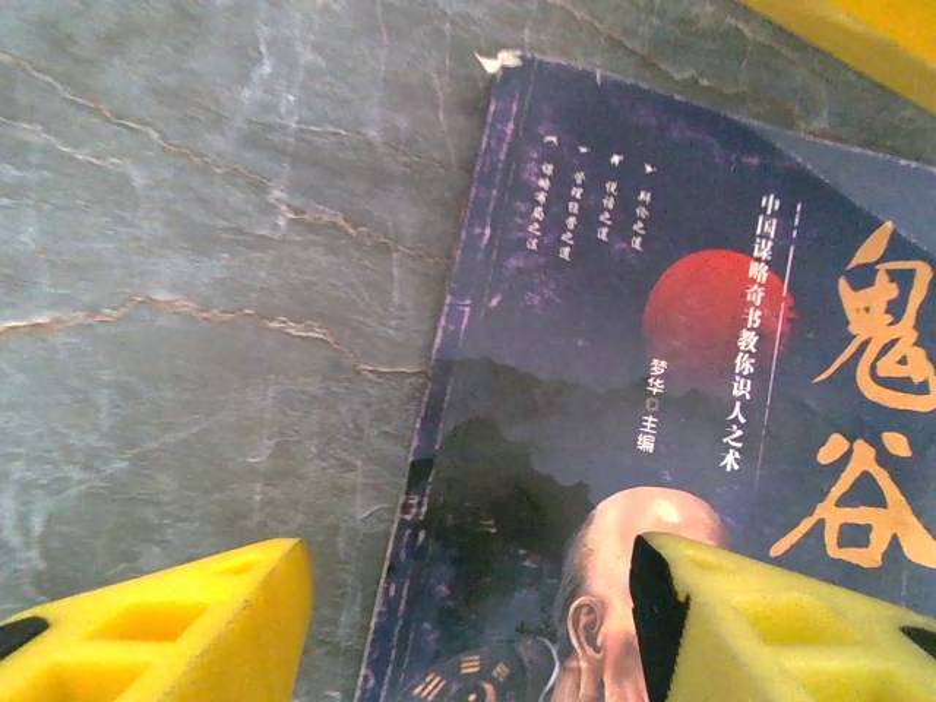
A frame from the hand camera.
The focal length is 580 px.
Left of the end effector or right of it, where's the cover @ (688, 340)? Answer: right
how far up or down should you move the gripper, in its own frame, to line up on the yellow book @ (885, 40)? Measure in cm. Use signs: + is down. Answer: -8.1
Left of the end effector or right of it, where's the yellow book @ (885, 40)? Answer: right
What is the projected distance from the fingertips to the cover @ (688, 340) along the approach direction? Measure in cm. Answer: 5.2
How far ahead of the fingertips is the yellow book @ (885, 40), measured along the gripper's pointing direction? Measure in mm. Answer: 113
